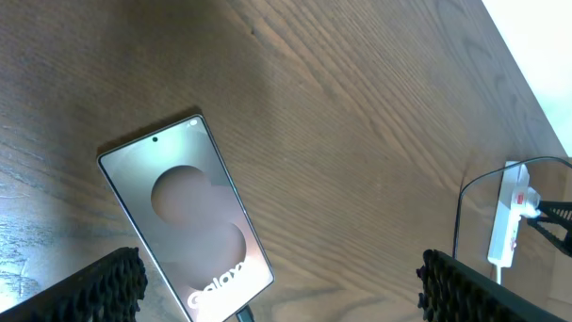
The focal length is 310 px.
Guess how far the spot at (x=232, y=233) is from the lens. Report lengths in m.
I'd say 0.252 m.
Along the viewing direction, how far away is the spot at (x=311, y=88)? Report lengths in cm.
About 31.0 cm.
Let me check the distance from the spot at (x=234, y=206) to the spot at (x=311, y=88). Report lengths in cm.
roughly 14.2 cm
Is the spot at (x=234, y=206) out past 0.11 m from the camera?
Yes
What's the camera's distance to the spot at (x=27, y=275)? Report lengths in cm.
18.5 cm from the camera.
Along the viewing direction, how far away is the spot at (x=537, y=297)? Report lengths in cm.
Around 75.5 cm.
